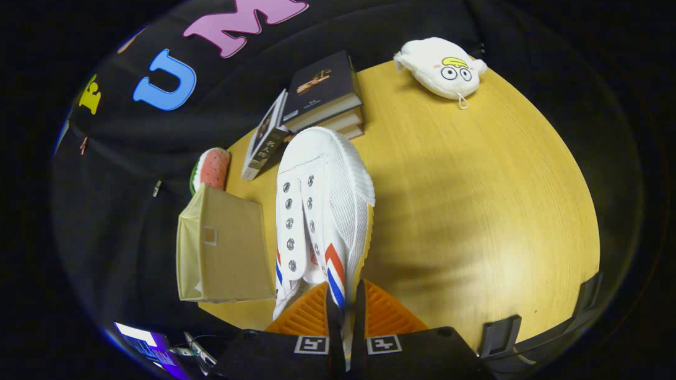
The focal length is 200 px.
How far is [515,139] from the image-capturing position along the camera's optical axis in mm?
244

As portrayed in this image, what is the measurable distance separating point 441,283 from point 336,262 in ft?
0.695

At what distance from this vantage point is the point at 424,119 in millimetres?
363

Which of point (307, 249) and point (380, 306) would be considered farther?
point (307, 249)

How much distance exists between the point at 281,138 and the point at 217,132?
0.623 m

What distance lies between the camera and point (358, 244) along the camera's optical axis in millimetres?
135

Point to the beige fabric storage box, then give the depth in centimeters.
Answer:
[224, 250], 34.1 centimeters

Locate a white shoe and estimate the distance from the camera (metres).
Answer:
(320, 211), 0.142 metres

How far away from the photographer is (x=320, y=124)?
0.389 m

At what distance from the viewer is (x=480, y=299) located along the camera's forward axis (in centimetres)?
19.0

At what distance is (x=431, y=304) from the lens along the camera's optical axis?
0.749 feet

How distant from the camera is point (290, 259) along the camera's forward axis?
0.467ft

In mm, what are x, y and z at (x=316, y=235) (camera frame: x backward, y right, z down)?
(-141, -16, 37)

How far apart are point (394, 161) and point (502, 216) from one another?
21.9cm

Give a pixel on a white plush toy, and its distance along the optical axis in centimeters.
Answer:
(442, 68), 27.8 centimeters

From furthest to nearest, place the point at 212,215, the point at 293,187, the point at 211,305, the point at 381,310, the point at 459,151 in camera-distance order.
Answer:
the point at 211,305
the point at 212,215
the point at 459,151
the point at 293,187
the point at 381,310

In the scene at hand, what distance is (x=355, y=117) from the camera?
37.6cm

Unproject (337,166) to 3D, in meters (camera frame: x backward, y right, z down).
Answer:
(-0.149, -0.001, -0.020)

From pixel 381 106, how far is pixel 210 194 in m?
0.451

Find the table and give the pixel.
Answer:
(479, 200)

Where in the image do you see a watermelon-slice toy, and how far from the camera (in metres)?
(212,168), 0.664 metres

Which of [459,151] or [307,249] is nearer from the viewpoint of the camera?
[307,249]
